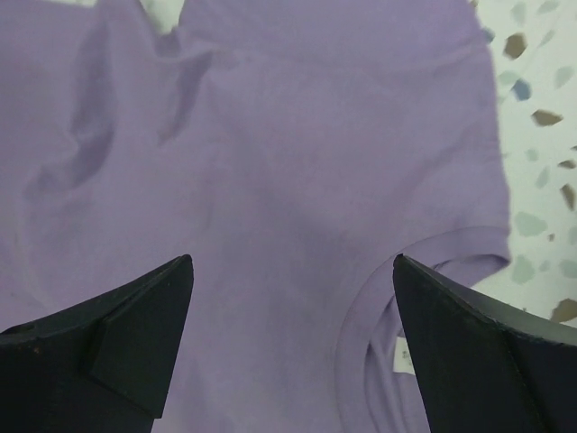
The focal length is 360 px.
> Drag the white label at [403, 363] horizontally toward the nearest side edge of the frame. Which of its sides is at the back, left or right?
left
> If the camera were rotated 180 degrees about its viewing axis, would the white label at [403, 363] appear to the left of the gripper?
yes
